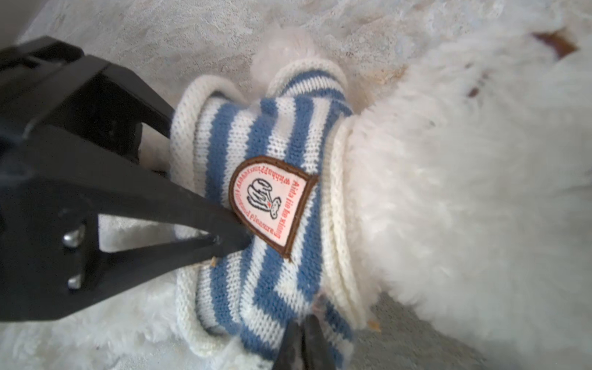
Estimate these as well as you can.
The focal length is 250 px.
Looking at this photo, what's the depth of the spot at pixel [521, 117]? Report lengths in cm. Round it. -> About 6 centimeters
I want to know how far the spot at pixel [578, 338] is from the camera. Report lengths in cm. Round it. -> About 6 centimeters
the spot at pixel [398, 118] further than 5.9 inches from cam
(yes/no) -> No
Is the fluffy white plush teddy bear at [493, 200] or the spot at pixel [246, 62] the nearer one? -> The fluffy white plush teddy bear at [493, 200]
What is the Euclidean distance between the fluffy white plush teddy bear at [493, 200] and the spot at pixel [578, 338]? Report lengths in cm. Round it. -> About 4 centimeters
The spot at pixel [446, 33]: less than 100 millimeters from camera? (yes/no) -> No
